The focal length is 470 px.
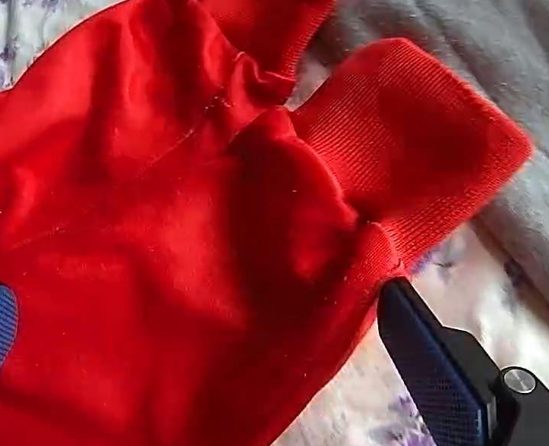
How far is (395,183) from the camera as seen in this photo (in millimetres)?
135

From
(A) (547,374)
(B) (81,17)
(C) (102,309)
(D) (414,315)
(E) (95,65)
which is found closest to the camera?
(D) (414,315)

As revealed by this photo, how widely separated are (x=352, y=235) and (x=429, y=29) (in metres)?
0.079

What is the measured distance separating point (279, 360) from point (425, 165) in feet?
0.229

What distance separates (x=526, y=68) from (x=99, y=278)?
0.164 metres

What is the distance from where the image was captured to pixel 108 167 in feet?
0.544

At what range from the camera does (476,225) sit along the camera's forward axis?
0.143 m

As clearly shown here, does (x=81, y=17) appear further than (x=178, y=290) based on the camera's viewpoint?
Yes

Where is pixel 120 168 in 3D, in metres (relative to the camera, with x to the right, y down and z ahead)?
(-0.057, -0.020, 0.165)

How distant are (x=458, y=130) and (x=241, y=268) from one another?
78 millimetres

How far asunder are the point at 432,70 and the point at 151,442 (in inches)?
5.67

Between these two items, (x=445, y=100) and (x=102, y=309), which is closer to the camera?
(x=445, y=100)

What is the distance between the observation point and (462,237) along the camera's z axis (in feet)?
0.469

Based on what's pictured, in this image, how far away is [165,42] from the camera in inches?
7.05

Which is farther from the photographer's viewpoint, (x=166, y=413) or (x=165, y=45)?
(x=165, y=45)

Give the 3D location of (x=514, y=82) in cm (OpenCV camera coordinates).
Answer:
(8.3, -4.4, 13.9)

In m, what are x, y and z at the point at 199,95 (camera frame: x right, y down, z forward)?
(-0.028, -0.048, 0.169)

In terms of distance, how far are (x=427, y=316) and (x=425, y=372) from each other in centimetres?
1.2

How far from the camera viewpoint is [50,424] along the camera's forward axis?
0.137 meters

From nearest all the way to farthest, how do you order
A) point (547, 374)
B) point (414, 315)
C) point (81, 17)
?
point (414, 315)
point (547, 374)
point (81, 17)

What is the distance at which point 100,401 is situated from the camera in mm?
138

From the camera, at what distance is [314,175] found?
5.44 inches

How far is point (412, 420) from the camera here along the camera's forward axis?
12.8cm
